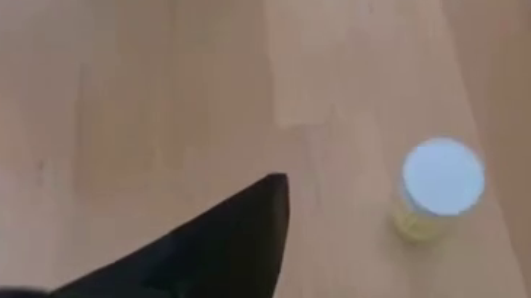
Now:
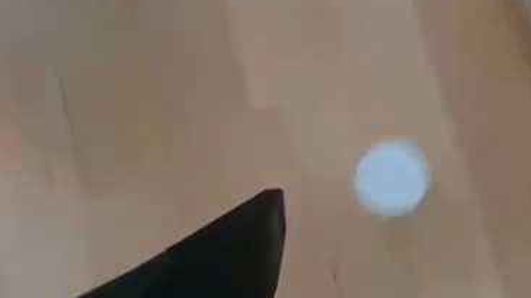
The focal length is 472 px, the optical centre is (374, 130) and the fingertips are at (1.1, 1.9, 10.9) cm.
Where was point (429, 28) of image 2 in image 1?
[468, 69]
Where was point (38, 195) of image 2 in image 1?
[22, 190]
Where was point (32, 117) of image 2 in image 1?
[40, 109]
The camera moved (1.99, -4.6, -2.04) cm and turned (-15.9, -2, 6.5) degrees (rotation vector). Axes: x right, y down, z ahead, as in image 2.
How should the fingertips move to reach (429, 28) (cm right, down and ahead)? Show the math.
Match in image 1: (468, 69)
Lens distortion: small
With the camera's turn undone = (468, 69) rotated by (15.9, 2, -6.5) degrees = (478, -86)
Parallax in y = -86 - 28 = -114 px
Pixels from centre = -86 - 130 = -216 px
Depth = (focal length * move down - pixels from centre * move ahead) / parallax = (472 * (-4.6) - (-216) * (-2.04)) / (-114) = (-2171.2 - 440.64) / (-114) = -2611.84 / (-114) = 22.9 cm
Right of the camera = (x - centre x) * depth / focal length = (429 - 374) * 22.9 / 472 = 2.7 cm
Down from the camera = (y - centre y) * depth / focal length = (28 - 130) * 22.9 / 472 = -4.9 cm
Offset = (right, down, depth) - fingertips = (2.7, -4.9, 22.9) - (1.1, 1.9, 10.9) = (1.6, -6.8, 12.0) cm
Between the fingers? no
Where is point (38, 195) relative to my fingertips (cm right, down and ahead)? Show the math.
Match in image 1: (22, 190)
Lens distortion: small
With the camera's turn undone = (22, 190) rotated by (15.9, 2, -6.5) degrees = (51, 96)
Parallax in y = 96 - 195 = -99 px
Pixels from centre = 96 - 130 = -34 px
Depth = (focal length * move down - pixels from centre * move ahead) / parallax = (472 * (-4.6) - (-34) * (-2.04)) / (-99) = (-2171.2 - 69.36) / (-99) = -2240.56 / (-99) = 22.6 cm
Right of the camera ~ -16.3 cm
Down from the camera ~ 3.1 cm
Offset = (right, down, depth) - fingertips = (-16.3, 3.1, 22.6) - (1.1, 1.9, 10.9) = (-17.4, 1.2, 11.7) cm
Between the fingers? no
